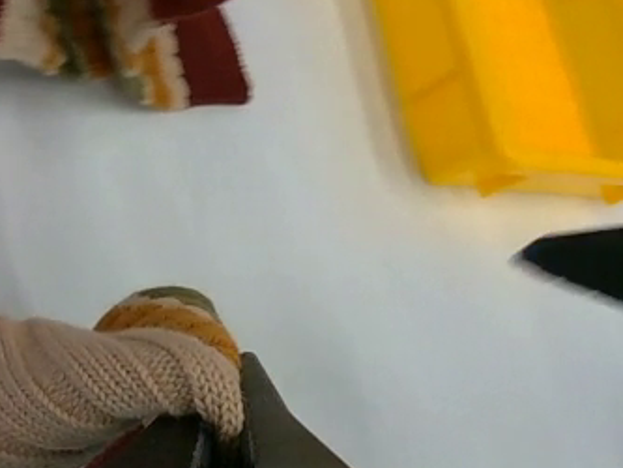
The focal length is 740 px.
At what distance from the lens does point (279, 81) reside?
39.9 centimetres

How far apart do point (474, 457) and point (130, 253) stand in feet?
0.70

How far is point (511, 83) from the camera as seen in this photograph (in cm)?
55.1

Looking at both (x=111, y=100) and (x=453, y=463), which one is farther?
(x=453, y=463)

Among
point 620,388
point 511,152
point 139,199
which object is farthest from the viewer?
point 620,388

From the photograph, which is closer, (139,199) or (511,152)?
(139,199)

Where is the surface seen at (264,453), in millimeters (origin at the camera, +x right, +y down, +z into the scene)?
(-6, 27, 90)

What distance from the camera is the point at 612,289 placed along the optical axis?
0.704 feet

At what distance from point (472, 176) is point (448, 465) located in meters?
0.17

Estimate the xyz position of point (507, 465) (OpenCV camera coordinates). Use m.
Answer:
(0.107, 0.127, 0.406)

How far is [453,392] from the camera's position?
1.308ft

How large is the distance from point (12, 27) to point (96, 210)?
90mm

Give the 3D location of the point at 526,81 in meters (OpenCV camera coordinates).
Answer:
(0.157, -0.112, 0.566)

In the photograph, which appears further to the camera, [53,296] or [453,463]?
[453,463]

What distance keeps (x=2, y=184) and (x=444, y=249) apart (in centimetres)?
25.4

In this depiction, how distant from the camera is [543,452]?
0.43 metres

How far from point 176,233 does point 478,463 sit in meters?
0.20

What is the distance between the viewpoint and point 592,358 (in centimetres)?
49.5

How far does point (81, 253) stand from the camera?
28.9cm

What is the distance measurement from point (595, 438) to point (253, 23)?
1.065 ft

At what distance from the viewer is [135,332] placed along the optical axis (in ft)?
0.36

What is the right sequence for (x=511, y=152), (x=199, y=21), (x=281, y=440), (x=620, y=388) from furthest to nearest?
(x=620, y=388) → (x=511, y=152) → (x=199, y=21) → (x=281, y=440)

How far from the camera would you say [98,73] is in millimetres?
317
